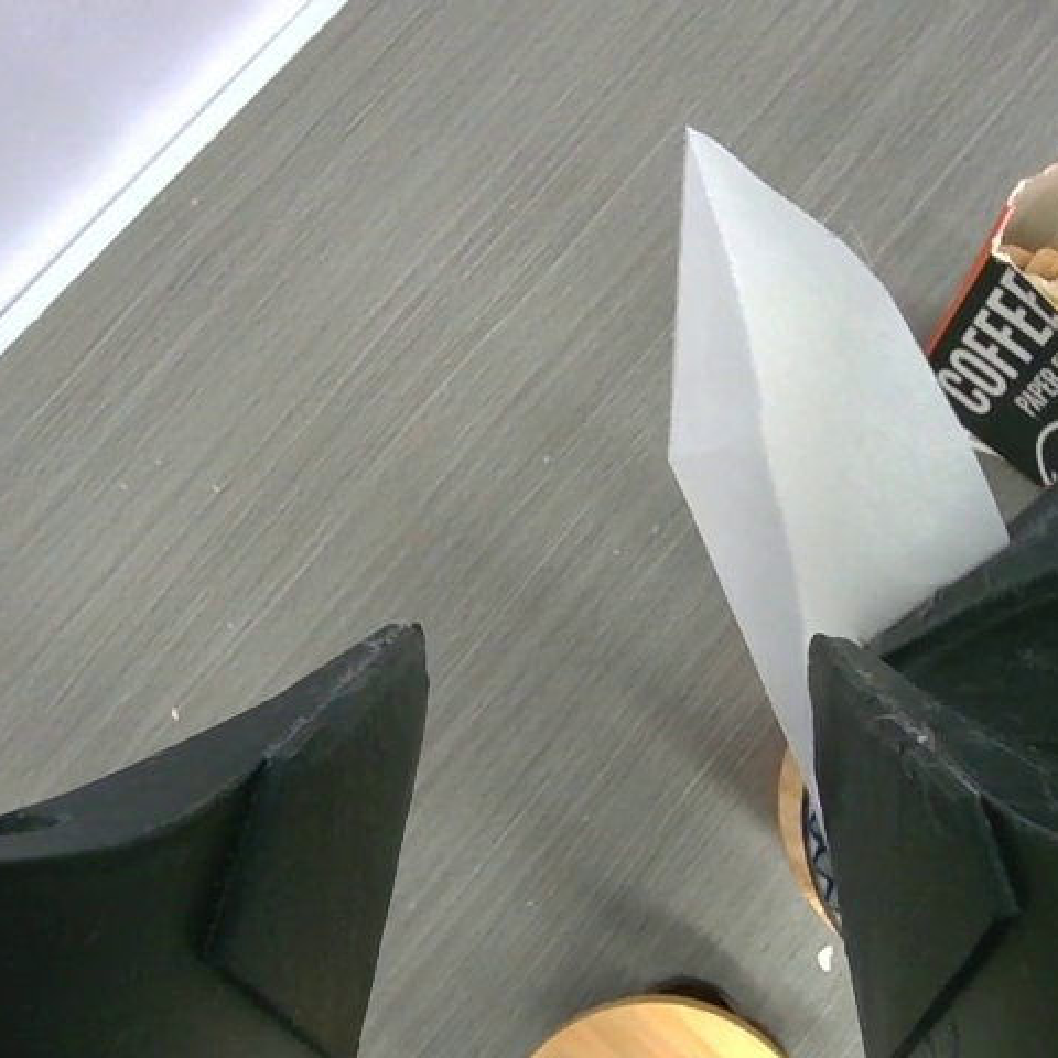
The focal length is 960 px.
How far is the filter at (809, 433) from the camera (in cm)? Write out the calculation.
Real size ≈ 3.9 cm
Edge pixels: (679, 488), (935, 380)
Size in pixels = √((935 − 679)² + (488 − 380)²) = 278 px
Distance from the camera = focal length × real size / size in pixels = 960 × 3.9 / 278 = 13.5 cm
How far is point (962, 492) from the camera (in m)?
0.13
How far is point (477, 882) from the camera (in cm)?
43.0
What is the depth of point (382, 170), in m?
0.51
